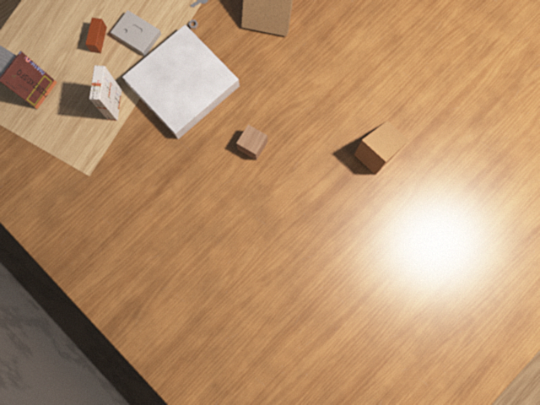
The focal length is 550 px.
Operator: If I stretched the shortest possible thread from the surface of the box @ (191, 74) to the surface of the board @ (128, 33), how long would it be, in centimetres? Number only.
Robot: 2
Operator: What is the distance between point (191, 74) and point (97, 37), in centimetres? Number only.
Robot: 20
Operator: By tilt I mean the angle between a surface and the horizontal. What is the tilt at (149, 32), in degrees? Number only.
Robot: 0
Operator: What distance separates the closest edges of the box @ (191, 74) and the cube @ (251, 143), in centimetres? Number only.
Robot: 8
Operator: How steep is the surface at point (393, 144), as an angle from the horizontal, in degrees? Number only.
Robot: 45
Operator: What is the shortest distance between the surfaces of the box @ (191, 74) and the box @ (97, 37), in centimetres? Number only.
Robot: 8
